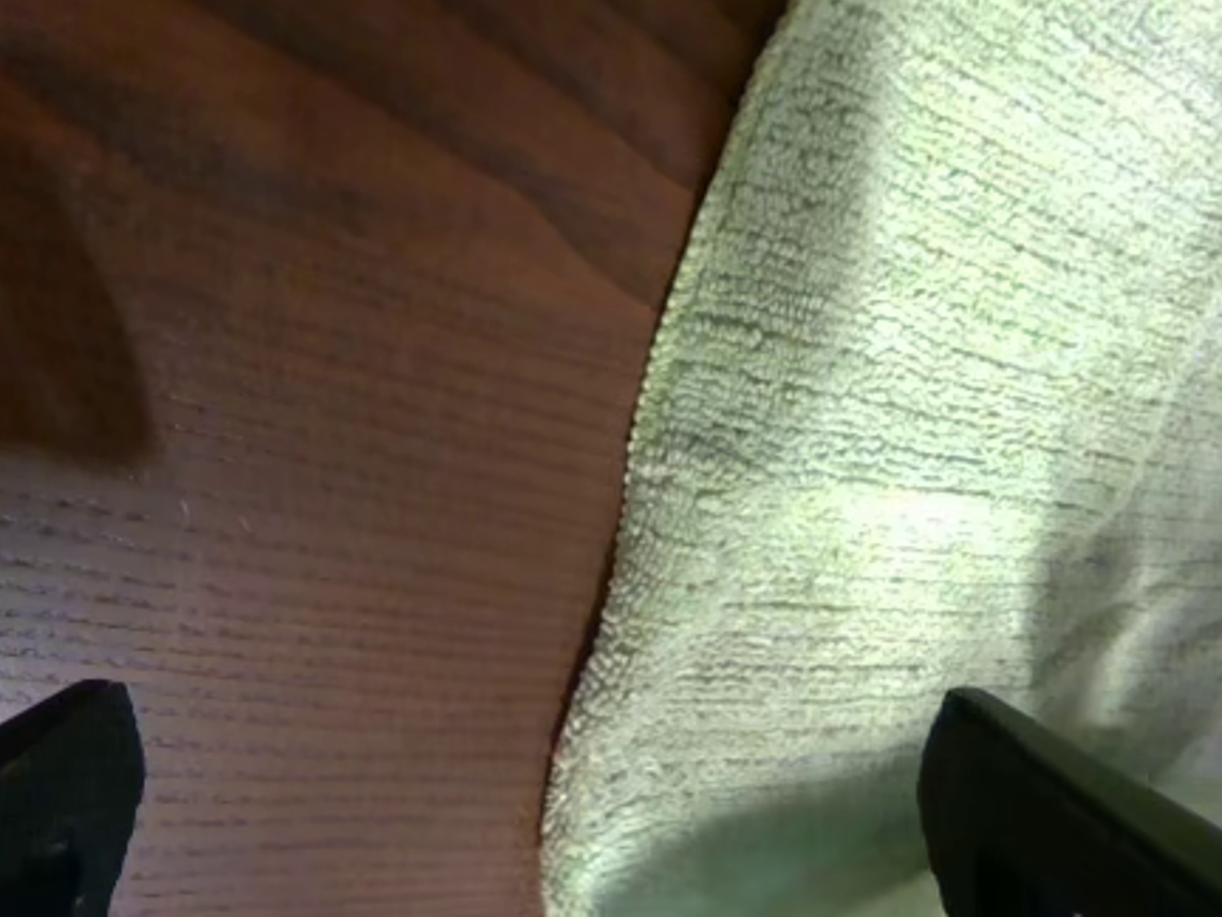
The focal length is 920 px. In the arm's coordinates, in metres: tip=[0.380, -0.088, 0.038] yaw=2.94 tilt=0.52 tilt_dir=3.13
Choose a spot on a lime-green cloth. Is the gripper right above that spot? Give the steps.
Lime-green cloth: at (1028, 420)
Where the gripper would land: (346, 531)
Offset right in the image: about 0.160 m
Offset up in the image: about -0.010 m (measured in the arm's xy plane; from this camera angle, the point appears above the landing spot)
Image right, in the arm's axes = (cos(yaw), sin(yaw)) = (cos(2.94), sin(2.94)) = (-0.980, 0.200)
Image up, in the arm's axes = (-sin(yaw), cos(yaw)) = (-0.200, -0.980)
Move = offset right * image right + offset up * image up = 0.160 * (-0.980, 0.200) + (-0.010) * (-0.200, -0.980) = (-0.155, 0.042) m
Goal = tip + move = (0.380, -0.088) + (-0.155, 0.042) = (0.225, -0.046) m
Length of the move = sqrt((-0.155)^2 + 0.042^2) = 0.161 m
Lined up (within 0.02 m)? 0.161 >= 0.02, so no
